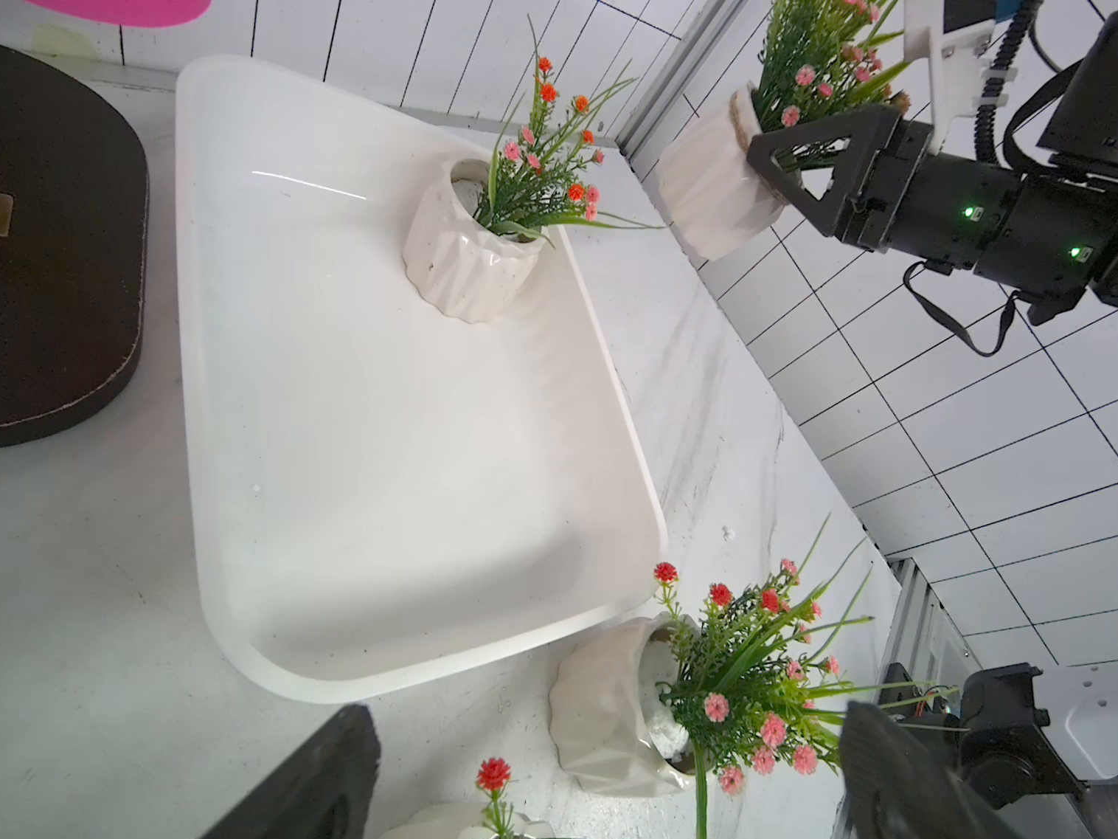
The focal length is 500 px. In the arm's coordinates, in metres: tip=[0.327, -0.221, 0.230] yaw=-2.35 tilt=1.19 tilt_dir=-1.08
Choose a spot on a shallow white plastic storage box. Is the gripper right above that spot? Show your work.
Shallow white plastic storage box: at (401, 460)
Where the gripper would land: (335, 783)
Error right in the picture ≈ -0.007 m, ignoring height (the point only appears right of the landing spot because of the viewpoint)
Error up in the picture ≈ 0.164 m
Picture right, in the arm's axes = (cos(yaw), sin(yaw)) = (cos(-2.35), sin(-2.35)) = (-0.703, -0.711)
Picture up, in the arm's axes = (-sin(yaw), cos(yaw)) = (0.711, -0.703)
Move = error right * picture right + error up * picture up = -0.007 * (-0.703, -0.711) + 0.164 * (0.711, -0.703) = (0.122, -0.110) m
Target = tip + move = (0.327, -0.221) + (0.122, -0.110) = (0.449, -0.331) m
Length of the move = sqrt(0.122^2 + (-0.110)^2) = 0.164 m
Lined up (within 0.02 m)? 0.164 >= 0.02, so no
